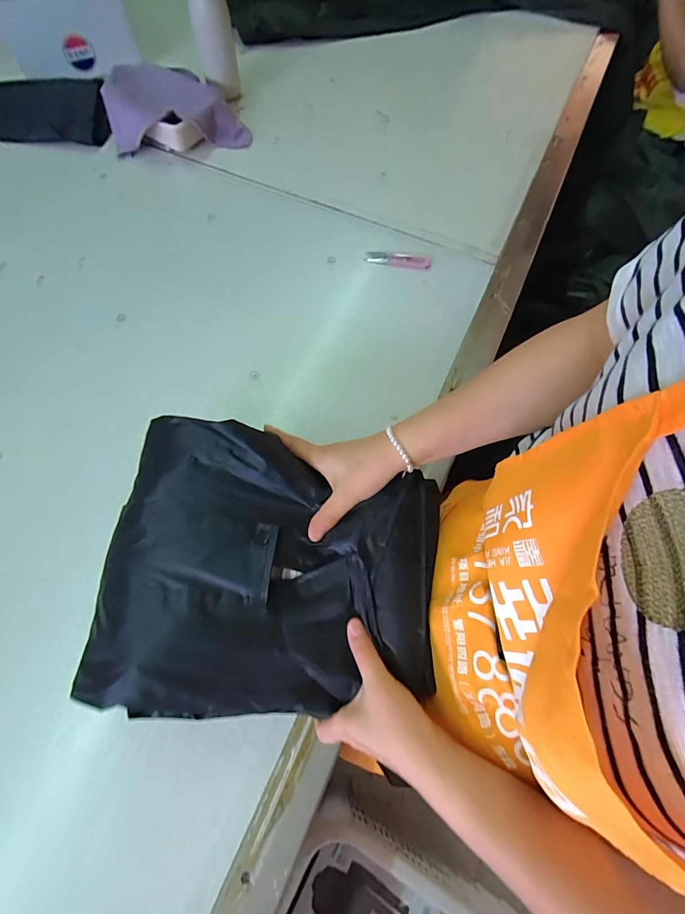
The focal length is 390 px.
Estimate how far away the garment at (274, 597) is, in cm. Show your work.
Edges: (103, 565), (434, 565)
True size: about 29.6 cm
Size in the image = 434 - 103 = 331 px
Distance = focal length * true size / size in the image = 390 * 29.6 / 331 = 34.9 cm
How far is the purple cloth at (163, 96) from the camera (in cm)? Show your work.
Edges: (113, 138), (250, 130)
True size: about 25.5 cm
Size in the image = sqrt((250 - 113)^2 + (138 - 130)^2) = 137 px
Distance = focal length * true size / size in the image = 390 * 25.5 / 137 = 72.6 cm
